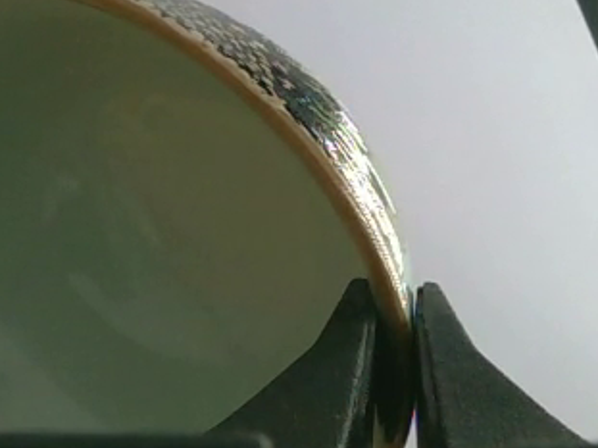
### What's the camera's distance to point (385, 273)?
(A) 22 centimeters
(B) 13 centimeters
(B) 13 centimeters

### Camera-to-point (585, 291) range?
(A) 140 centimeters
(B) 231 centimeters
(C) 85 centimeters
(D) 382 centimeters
(C) 85 centimeters

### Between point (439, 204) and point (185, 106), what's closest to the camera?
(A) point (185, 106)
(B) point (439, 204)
(A) point (185, 106)

